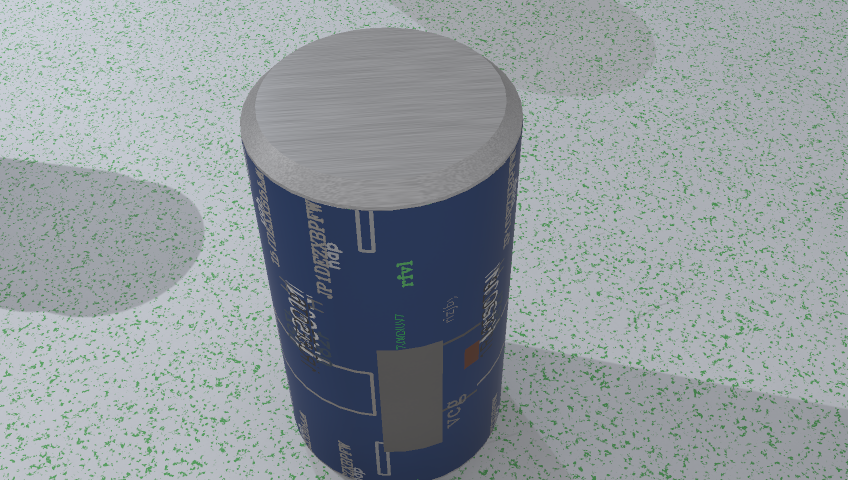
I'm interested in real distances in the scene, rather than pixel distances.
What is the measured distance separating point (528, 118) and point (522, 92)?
0.019 metres

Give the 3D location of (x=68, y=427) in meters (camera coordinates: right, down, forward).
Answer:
(-0.113, 0.060, 0.299)

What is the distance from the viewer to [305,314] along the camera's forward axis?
23.2cm

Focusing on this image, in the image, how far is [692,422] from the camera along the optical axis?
0.297 meters

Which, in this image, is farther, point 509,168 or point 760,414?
point 760,414

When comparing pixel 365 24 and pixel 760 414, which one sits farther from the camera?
pixel 365 24

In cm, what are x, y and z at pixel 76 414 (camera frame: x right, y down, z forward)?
(-11.2, 5.6, 30.2)

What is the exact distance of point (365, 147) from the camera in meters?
0.204

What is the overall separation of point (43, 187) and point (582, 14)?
0.864 ft

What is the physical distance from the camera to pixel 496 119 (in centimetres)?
21.1

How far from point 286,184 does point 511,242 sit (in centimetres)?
6.5

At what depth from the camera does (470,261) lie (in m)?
0.219

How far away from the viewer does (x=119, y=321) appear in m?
0.329

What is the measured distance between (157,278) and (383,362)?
0.140 m

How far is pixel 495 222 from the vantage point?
21.8cm

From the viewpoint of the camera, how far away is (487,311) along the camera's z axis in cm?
23.9
